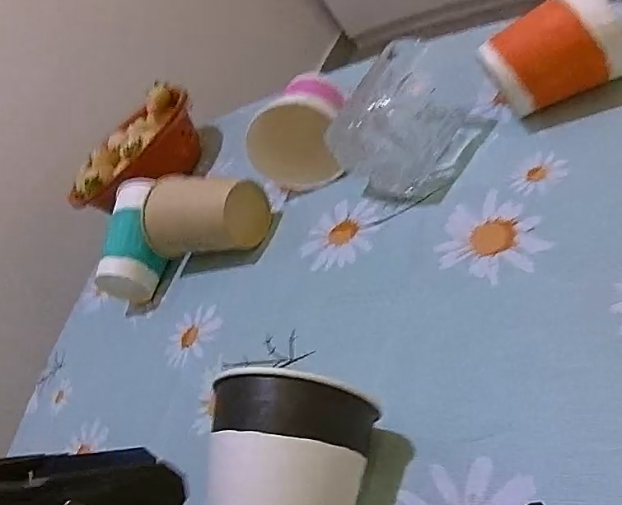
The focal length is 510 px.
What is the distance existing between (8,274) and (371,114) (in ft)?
2.222

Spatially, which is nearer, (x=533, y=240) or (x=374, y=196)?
(x=533, y=240)

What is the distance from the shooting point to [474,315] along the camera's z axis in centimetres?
23.6

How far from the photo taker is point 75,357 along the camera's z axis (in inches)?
17.94

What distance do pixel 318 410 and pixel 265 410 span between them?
19 mm

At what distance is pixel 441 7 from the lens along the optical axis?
1468 millimetres

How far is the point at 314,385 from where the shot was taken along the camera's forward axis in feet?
0.587

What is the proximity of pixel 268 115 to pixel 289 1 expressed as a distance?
1321 mm

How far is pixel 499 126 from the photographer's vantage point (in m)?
0.320

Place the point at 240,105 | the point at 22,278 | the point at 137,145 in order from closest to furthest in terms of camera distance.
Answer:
the point at 137,145 → the point at 22,278 → the point at 240,105

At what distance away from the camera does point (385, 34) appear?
5.276 ft

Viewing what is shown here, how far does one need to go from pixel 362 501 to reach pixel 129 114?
940mm

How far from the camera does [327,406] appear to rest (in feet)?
0.583

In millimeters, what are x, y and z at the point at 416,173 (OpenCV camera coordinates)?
(65, -51, 310)

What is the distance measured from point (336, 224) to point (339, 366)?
11.5cm

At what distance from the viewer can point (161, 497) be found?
14.4cm

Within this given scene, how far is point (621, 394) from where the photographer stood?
0.556 ft

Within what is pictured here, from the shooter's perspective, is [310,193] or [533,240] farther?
[310,193]

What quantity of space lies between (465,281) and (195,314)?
0.208m

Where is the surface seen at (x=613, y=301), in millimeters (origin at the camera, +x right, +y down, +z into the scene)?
(135, 15, 198)

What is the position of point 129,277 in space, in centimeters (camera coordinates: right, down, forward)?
(-14.8, 1.6, 39.9)

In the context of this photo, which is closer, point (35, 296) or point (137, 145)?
point (137, 145)

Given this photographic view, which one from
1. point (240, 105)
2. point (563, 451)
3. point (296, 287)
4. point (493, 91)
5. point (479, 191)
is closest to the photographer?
point (563, 451)
